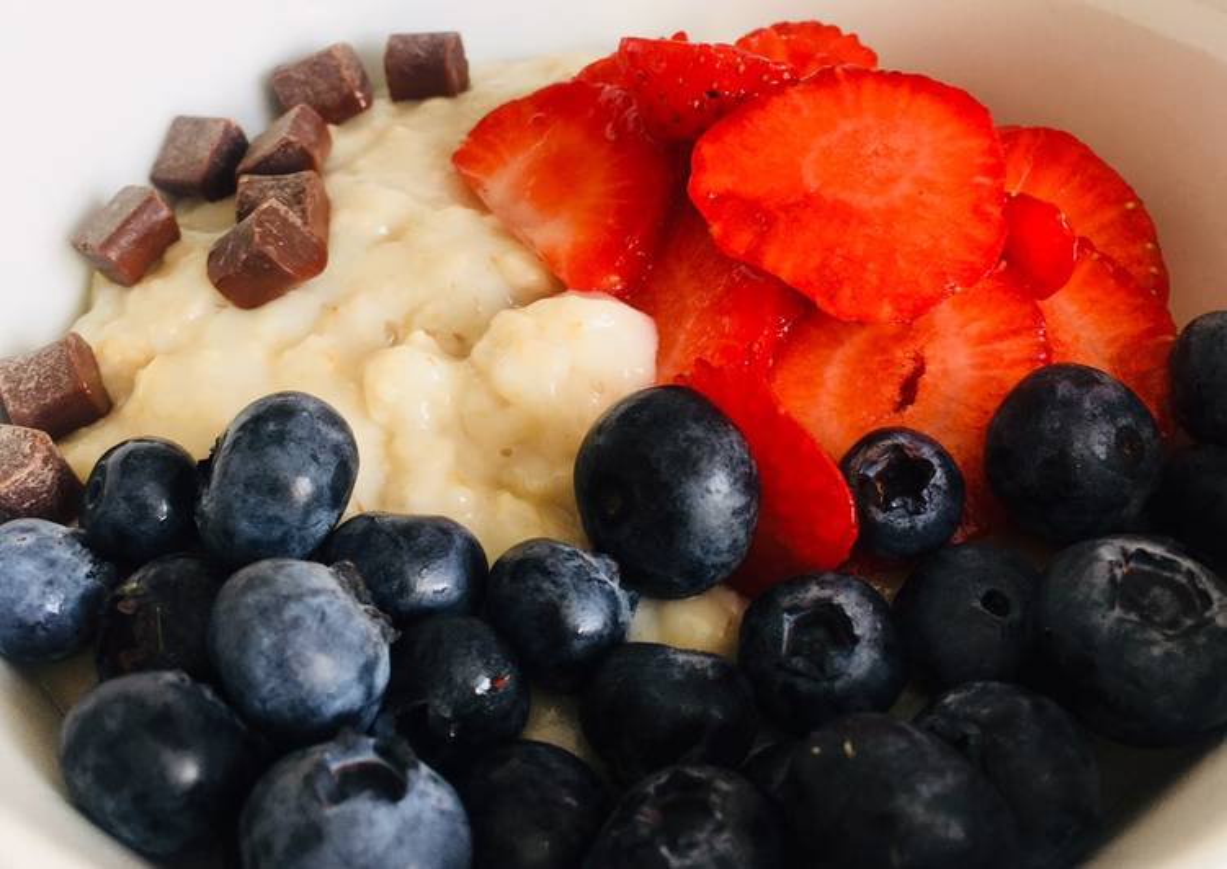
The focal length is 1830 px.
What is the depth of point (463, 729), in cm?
13.7
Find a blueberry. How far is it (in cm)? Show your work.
Location: (667, 490)
Endpoints: (641, 391), (695, 593)
Span in pixels = √((695 - 641)² + (593 - 391)²) = 209 px
Physical span ≈ 1.7 cm
Distance from the camera = focal length · physical span / span in pixels = 1830 · 1.7 / 209 = 14.9 cm
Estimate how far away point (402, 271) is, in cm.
17.0
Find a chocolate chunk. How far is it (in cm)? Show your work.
Location: (265, 257)
Endpoints: (213, 283), (312, 232)
Span in pixels = √((312 - 213)² + (283 - 232)²) = 111 px
Physical span ≈ 1.0 cm
Distance from the camera = focal length · physical span / span in pixels = 1830 · 1.0 / 111 = 16.5 cm
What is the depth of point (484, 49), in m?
0.202
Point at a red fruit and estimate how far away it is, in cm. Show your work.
Location: (856, 191)
Endpoints: (693, 172), (1000, 208)
Span in pixels = √((1000 - 693)² + (208 - 172)²) = 309 px
Physical span ≈ 2.7 cm
Distance from the camera = focal length · physical span / span in pixels = 1830 · 2.7 / 309 = 16.0 cm
